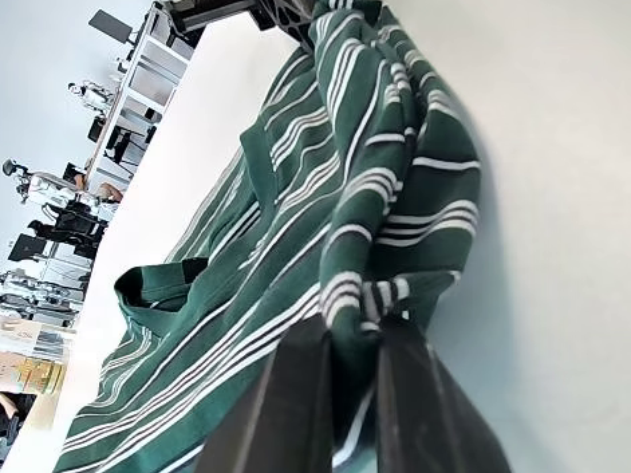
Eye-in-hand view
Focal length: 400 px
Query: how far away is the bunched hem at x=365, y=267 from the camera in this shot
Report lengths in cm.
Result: 9.1 cm
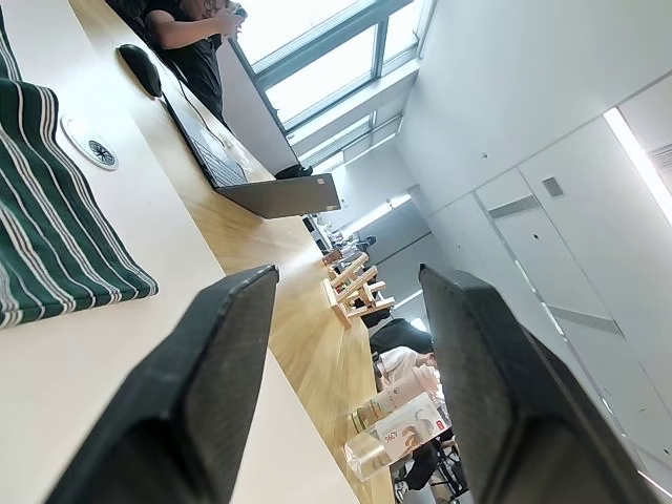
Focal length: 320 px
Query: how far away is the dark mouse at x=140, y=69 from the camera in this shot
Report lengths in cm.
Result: 55.6 cm
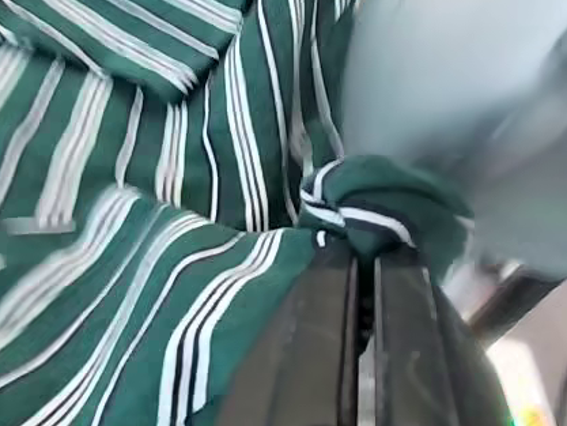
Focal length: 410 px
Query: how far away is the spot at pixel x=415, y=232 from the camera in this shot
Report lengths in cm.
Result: 8.4 cm
